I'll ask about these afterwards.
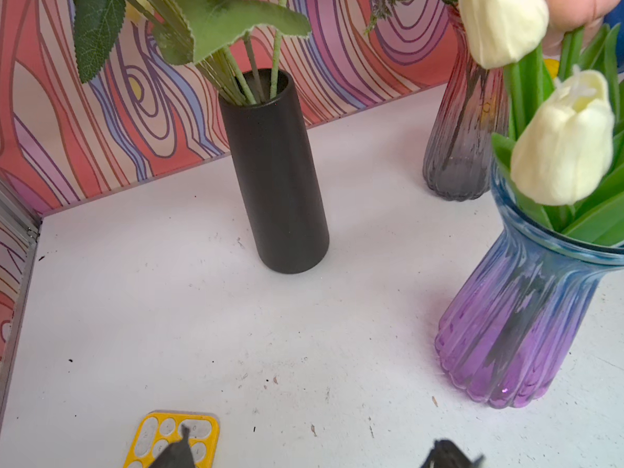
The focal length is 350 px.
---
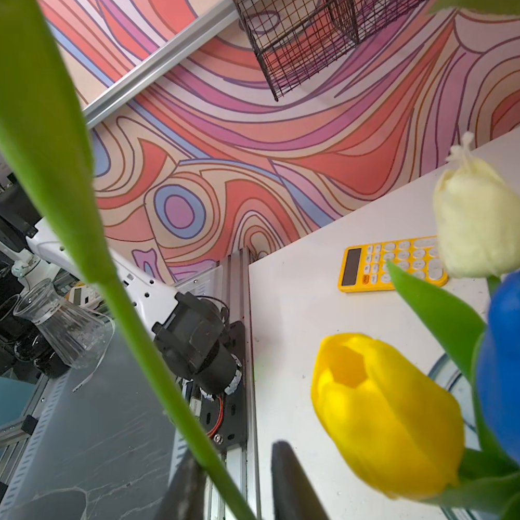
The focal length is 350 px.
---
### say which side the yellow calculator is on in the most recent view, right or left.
right

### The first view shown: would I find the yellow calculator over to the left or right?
left

